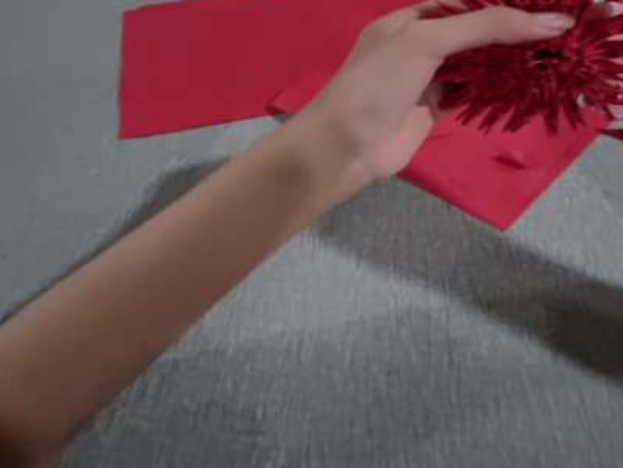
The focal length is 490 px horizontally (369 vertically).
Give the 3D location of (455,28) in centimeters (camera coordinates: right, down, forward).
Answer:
(5.0, -9.3, 15.2)

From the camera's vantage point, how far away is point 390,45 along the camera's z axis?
0.155 metres

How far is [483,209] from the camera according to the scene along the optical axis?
31.1 cm

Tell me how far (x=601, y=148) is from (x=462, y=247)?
0.142m

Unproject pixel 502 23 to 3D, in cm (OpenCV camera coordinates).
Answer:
(6.8, -9.8, 15.4)

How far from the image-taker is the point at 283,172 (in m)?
0.182

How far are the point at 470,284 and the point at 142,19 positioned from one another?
1.420 ft

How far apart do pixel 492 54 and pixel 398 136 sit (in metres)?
0.059

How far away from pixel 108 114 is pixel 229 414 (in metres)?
0.296

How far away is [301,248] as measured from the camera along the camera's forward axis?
317mm

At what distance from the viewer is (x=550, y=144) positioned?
1.047 ft

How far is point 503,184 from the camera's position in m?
0.316

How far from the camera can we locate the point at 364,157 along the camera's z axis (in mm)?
182

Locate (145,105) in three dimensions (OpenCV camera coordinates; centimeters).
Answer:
(-13.3, -13.6, 38.7)

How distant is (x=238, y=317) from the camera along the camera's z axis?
304 mm

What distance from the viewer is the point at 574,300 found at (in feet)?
0.926
